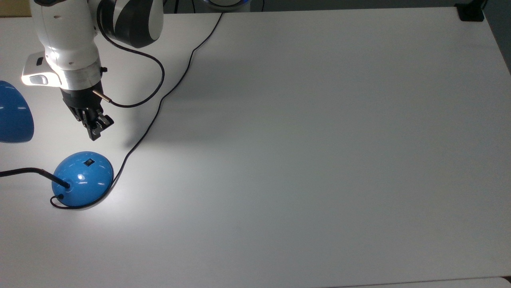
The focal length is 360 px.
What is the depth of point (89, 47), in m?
0.60
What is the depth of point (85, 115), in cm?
71.7
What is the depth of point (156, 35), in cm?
64.8
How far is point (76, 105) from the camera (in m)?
0.68
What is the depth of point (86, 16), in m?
0.57
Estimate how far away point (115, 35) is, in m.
0.63
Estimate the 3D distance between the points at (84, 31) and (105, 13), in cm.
5.6
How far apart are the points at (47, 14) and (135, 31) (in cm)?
13.1
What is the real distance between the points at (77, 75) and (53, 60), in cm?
4.2
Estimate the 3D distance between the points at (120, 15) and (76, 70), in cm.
12.1
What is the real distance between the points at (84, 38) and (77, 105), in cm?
15.2
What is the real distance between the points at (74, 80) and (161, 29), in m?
0.18
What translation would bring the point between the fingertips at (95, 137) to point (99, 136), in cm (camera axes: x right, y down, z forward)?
1.4, -0.1, -1.0
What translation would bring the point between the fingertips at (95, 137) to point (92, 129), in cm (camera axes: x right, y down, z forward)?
1.5, -1.6, -4.4
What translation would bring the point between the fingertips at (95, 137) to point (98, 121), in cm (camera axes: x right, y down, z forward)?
2.7, -3.3, -4.6
